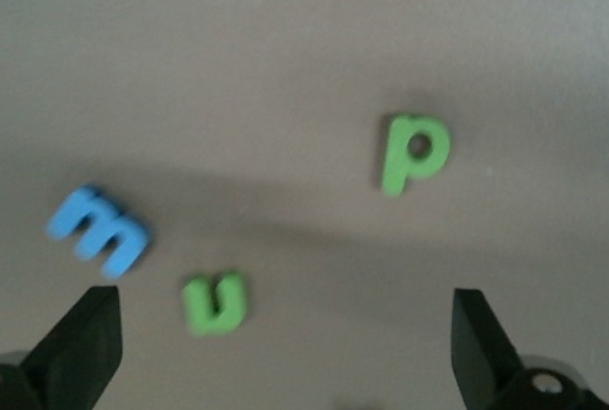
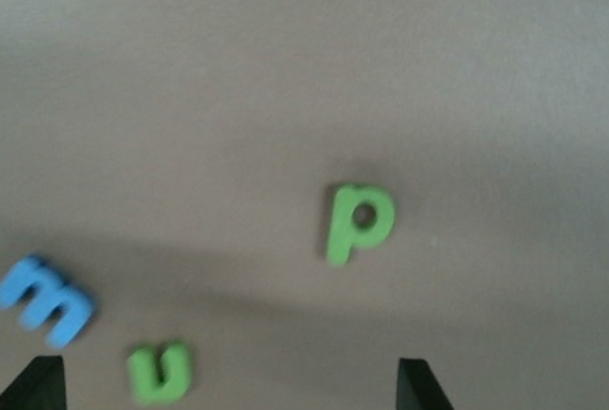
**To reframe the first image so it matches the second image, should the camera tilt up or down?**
up

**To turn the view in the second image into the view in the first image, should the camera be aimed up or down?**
down

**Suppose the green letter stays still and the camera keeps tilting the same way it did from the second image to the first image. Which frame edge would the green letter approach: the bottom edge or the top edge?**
the top edge

